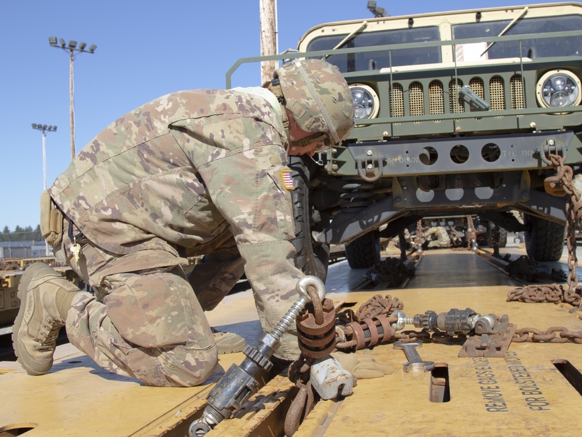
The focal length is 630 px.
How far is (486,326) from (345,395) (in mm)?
907

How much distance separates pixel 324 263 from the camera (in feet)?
15.6

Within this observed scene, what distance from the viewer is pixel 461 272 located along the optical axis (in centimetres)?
654

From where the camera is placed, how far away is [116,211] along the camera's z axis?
2.46 meters

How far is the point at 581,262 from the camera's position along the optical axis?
26.5ft

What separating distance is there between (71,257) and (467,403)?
5.59ft

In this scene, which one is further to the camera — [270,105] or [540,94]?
[540,94]

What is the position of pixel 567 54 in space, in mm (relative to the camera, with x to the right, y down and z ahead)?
(2240, -1327, 5055)

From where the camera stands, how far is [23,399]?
7.68ft

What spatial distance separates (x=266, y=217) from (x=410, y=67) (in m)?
3.21

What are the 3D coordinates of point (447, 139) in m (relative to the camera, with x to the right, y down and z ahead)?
(1.07, -0.54, 4.30)

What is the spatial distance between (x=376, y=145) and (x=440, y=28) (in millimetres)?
1736

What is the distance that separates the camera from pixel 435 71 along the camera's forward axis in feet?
15.1

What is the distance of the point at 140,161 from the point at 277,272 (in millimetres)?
742

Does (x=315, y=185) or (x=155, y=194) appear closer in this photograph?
(x=155, y=194)

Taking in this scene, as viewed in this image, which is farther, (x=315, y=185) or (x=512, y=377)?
(x=315, y=185)

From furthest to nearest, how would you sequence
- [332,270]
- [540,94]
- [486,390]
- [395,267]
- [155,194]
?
[332,270] → [395,267] → [540,94] → [155,194] → [486,390]

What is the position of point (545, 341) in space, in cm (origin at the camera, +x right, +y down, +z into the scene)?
(112, 54, 274)

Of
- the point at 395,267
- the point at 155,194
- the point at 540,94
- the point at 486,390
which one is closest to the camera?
the point at 486,390

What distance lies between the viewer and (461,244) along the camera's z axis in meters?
12.0

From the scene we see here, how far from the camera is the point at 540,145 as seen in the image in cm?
416

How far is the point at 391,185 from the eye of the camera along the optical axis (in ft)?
15.7

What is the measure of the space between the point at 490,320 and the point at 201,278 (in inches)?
55.1
